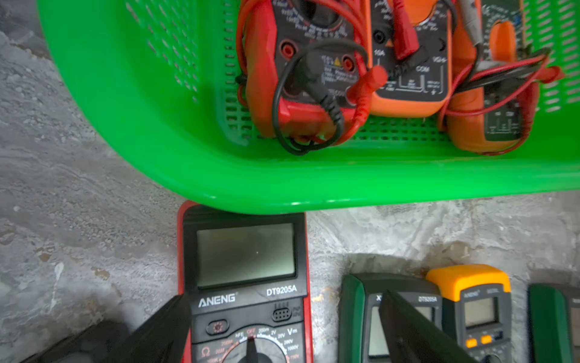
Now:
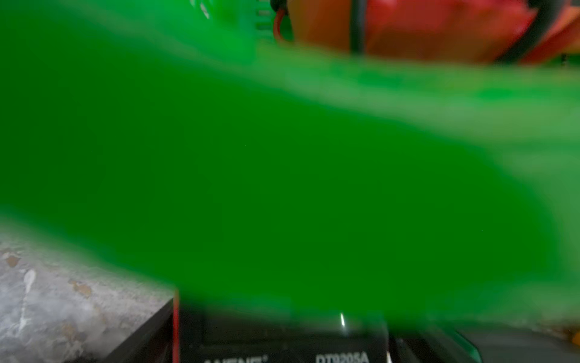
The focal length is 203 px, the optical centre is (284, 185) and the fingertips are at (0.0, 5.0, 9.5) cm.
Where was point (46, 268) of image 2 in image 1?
[73, 260]
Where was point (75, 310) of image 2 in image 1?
[96, 290]
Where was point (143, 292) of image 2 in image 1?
[149, 272]
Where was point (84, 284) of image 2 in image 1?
[103, 269]
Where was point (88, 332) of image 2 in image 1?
[107, 305]
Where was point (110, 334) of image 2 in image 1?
[124, 304]
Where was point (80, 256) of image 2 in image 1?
[100, 248]
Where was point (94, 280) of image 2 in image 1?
[111, 266]
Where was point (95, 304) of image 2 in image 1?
[112, 283]
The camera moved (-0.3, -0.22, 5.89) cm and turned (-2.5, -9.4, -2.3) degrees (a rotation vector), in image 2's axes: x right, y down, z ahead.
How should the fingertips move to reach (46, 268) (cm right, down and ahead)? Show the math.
In image 1: (73, 260)
Lens distortion: small
Corrected for the turn = (73, 260) rotated by (2.5, 9.4, 2.3) degrees = (133, 234)
Parallax in x = 133 − 46 = 87 px
Pixels from centre = 133 − 284 = -151 px
Depth = (focal length × move right − pixels from centre × move ahead) ÷ parallax = (203 × (-0.3) − (-151) × 5.89) ÷ 87 = (-60.9 − (-889.39)) ÷ 87 = 828.49 ÷ 87 = 9.5 cm
Right of the camera ≈ -11.2 cm
Down from the camera ≈ 3.6 cm
From the fingertips = (right, down, depth) − fingertips = (-11.2, 3.6, 9.5) − (0.0, 5.0, 9.5) = (-11.2, -1.4, 0.0) cm
Would closing now pinch that exact spot? no
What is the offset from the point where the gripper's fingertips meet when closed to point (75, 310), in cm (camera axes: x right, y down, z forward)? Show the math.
In image 1: (96, 290)
Lens distortion: small
Corrected for the turn = (96, 290) rotated by (2.5, 9.4, 2.3) degrees = (150, 261)
Parallax in x = 150 − 75 = 75 px
Pixels from centre = 150 − 284 = -134 px
Depth = (focal length × move right − pixels from centre × move ahead) ÷ parallax = (203 × (-0.3) − (-134) × 5.89) ÷ 75 = (-60.9 − (-789.26)) ÷ 75 = 728.36 ÷ 75 = 9.7 cm
Right of the camera ≈ -10.1 cm
Down from the camera ≈ 5.6 cm
From the fingertips = (right, down, depth) − fingertips = (-10.1, 5.6, 9.7) − (0.0, 5.0, 9.5) = (-10.1, 0.6, 0.2) cm
Would closing now pinch that exact spot? no
